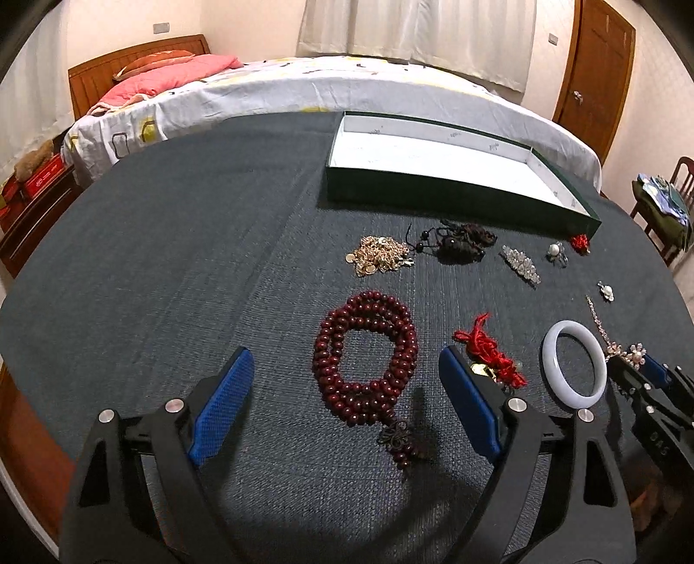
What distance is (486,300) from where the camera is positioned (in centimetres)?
17.0

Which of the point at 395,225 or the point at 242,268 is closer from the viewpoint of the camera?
the point at 242,268

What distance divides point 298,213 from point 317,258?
58 mm

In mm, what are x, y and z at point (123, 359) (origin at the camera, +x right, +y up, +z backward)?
(-146, -52, -123)

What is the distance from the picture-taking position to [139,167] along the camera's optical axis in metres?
0.30

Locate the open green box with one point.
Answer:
(451, 173)

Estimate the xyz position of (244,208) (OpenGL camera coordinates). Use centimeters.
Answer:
(-9.3, 6.5, -22.4)

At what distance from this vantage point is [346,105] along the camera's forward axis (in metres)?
0.53

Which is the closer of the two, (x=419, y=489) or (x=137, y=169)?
(x=419, y=489)

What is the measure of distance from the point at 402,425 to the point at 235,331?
4.17 inches

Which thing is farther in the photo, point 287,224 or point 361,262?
point 287,224

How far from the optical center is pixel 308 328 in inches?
5.95

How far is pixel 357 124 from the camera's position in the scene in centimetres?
35.2

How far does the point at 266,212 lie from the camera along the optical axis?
220 millimetres

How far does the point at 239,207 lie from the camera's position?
22.5 cm

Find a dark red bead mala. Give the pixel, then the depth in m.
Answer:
[366,360], 0.140 m

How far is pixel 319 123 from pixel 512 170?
1.141 ft

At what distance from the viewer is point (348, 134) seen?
0.35m

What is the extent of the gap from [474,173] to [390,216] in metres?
0.17
